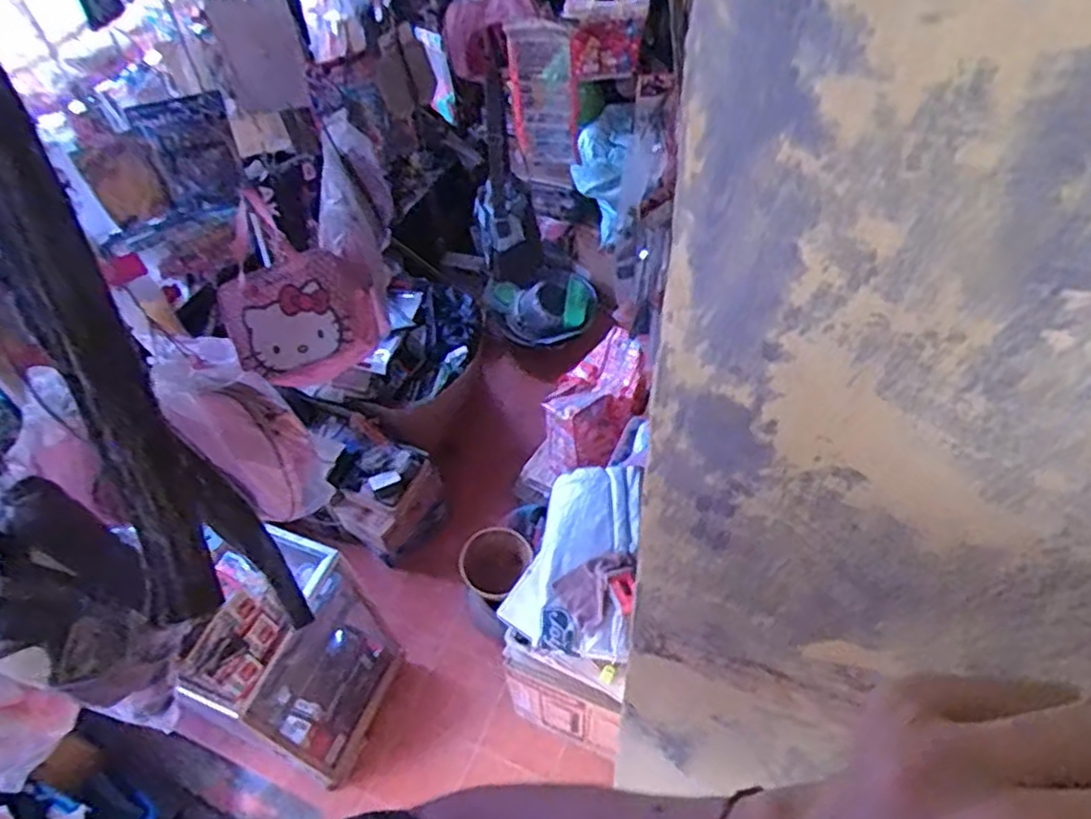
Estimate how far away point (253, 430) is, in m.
1.08
